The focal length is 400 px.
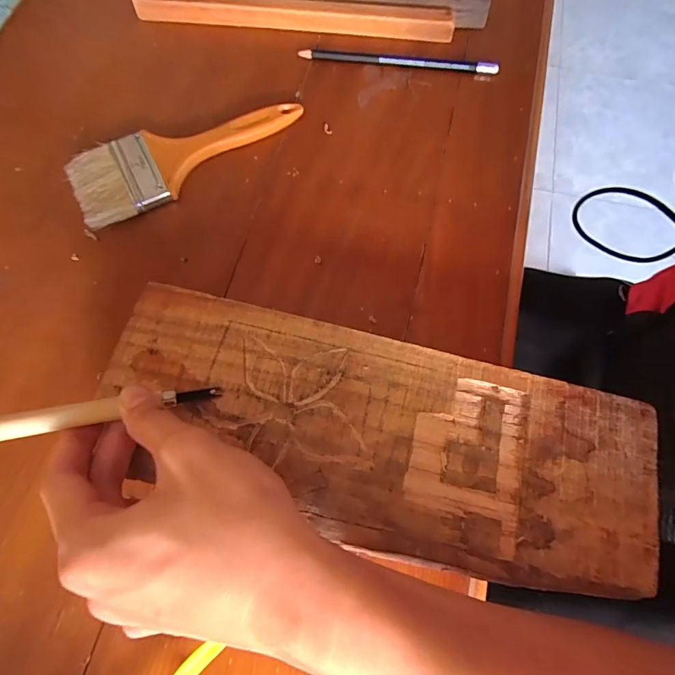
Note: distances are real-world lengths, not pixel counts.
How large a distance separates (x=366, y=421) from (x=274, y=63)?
346mm

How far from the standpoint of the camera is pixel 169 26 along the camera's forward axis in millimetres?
379

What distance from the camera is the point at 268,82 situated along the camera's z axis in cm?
36.0

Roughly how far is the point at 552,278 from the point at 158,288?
397 mm

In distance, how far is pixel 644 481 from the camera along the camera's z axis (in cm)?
21.3

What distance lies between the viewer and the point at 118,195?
0.303 meters

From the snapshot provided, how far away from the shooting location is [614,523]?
0.207m

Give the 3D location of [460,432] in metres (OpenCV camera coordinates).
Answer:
(0.069, 0.053, 0.223)

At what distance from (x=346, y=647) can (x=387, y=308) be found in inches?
8.00

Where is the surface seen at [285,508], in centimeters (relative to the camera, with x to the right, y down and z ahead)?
(-2.0, 6.6, 15.3)

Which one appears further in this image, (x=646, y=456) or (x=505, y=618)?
(x=646, y=456)

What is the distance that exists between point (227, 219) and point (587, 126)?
4.504 ft

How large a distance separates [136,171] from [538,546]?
366 mm

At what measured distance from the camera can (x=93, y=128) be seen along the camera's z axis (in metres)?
0.341

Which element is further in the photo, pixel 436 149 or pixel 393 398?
pixel 436 149

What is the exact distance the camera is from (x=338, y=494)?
21.0cm

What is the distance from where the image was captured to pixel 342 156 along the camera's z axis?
33.0 cm

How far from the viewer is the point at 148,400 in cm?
19.8

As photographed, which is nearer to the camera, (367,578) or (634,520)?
(367,578)

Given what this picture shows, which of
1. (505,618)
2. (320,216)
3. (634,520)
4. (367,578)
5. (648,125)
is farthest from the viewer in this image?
(648,125)

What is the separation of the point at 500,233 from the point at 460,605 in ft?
0.819

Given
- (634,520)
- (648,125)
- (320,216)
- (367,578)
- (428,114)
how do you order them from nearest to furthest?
(367,578), (634,520), (320,216), (428,114), (648,125)

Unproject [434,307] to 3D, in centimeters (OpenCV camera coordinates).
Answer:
(7.1, -2.2, 29.1)
